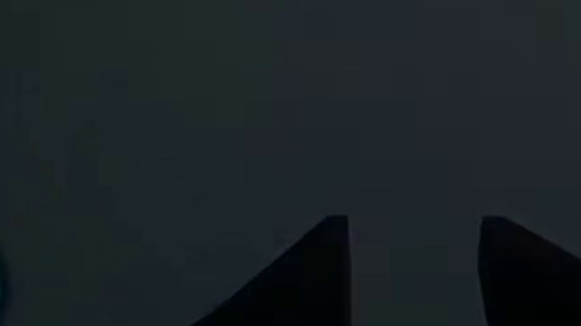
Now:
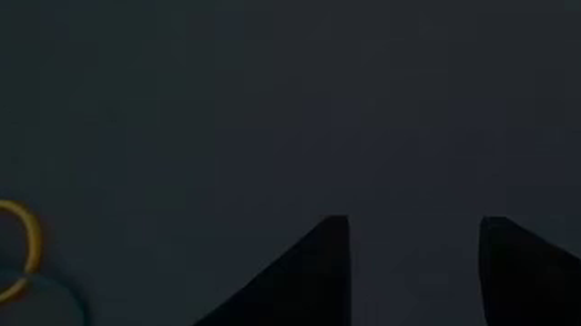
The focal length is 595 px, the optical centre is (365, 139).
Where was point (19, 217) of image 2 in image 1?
out of view
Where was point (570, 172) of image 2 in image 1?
[507, 110]
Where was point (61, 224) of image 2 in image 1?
out of view
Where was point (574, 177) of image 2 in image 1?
[511, 115]
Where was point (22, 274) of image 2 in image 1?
out of view
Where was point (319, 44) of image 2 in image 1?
out of view
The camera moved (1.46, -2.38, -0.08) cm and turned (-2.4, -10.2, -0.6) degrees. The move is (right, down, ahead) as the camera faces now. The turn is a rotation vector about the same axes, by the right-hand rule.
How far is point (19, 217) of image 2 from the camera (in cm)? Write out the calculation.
Match in image 1: out of view, so can't triangulate
Depth ~ 18.8 cm
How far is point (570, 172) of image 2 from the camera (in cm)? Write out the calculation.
Match in image 1: (507, 110)
Lens distortion: small
With the camera's turn undone = (507, 110) rotated by (2.4, 10.2, 0.6) degrees = (626, 84)
Parallax in y = 84 - 172 = -88 px
Pixels from centre = 84 - 139 = -55 px
Depth = (focal length * move down - pixels from centre * move ahead) / parallax = (595 * (-2.38) - (-55) * (-0.08)) / (-88) = (-1416.1 - 4.4) / (-88) = -1420.5 / (-88) = 16.1 cm
